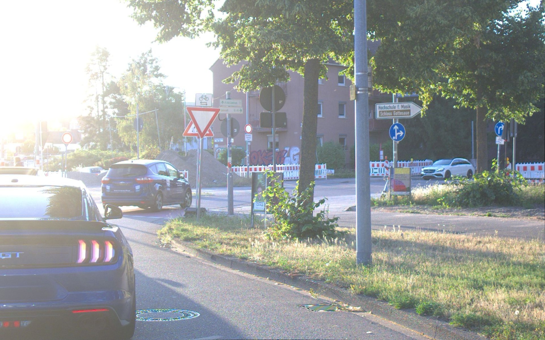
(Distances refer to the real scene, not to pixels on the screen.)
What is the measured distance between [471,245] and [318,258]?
3.27 meters

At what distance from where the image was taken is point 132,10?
61.0 ft

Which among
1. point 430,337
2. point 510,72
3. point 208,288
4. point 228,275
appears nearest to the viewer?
point 430,337

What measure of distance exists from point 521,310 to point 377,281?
247 cm

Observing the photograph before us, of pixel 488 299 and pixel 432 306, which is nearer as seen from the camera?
pixel 432 306

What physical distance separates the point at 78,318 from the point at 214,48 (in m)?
14.7

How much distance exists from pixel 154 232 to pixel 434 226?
237 inches

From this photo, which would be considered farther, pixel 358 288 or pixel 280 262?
pixel 280 262

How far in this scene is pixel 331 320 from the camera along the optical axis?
30.3 ft

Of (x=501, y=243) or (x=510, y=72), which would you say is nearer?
(x=501, y=243)

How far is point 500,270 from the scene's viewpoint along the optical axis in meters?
11.8

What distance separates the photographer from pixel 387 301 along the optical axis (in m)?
9.73

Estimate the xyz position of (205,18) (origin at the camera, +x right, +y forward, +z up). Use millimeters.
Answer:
(-1316, 19621, 2964)

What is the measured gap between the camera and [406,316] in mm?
8992

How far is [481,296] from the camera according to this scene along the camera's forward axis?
9715 millimetres

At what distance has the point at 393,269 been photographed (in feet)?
39.7

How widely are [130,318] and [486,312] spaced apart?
3376 mm

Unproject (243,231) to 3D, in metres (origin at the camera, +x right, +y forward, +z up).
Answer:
(-0.55, 19.73, -1.32)

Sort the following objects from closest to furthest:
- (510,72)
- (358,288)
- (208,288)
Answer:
(358,288), (208,288), (510,72)

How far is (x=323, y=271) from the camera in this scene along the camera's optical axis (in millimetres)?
12171

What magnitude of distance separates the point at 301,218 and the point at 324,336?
9407 mm

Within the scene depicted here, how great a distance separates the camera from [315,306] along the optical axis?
1022 centimetres

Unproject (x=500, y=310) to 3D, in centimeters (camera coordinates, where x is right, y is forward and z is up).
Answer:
(207, 875, -128)
